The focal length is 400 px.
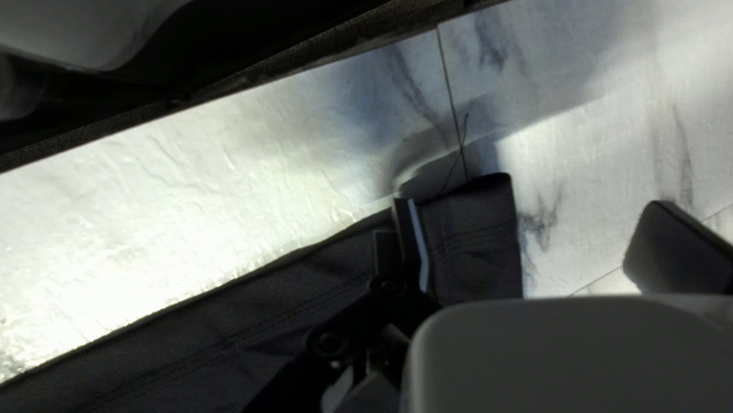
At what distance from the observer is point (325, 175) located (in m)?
0.154

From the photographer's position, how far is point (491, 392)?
62 mm

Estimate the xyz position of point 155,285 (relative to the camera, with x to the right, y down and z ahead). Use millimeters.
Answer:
(-72, 28, 144)

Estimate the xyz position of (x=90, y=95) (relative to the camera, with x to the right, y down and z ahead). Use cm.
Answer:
(-8.3, -3.5, 12.5)

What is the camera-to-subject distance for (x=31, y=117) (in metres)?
0.120

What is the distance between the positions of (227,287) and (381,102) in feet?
0.300

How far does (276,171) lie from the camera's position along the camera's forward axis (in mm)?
147

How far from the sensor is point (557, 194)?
19.9cm

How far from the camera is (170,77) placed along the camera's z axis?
13.2 cm

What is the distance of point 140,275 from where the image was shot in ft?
0.462

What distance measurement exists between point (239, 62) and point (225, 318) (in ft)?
0.308

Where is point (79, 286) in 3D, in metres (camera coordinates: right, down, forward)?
(-0.093, 0.026, 0.135)

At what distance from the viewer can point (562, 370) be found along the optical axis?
0.064 metres

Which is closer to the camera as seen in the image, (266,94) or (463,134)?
(266,94)

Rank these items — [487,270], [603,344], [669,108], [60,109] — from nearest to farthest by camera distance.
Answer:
1. [603,344]
2. [60,109]
3. [487,270]
4. [669,108]

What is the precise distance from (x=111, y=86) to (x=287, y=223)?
73 millimetres

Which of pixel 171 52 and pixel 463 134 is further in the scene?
pixel 463 134

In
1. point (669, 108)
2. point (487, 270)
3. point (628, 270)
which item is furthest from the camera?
point (669, 108)

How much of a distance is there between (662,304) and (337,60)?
118 millimetres

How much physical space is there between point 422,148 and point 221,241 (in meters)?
0.087

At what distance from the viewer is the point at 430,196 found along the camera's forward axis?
173 millimetres

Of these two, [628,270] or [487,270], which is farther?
[487,270]
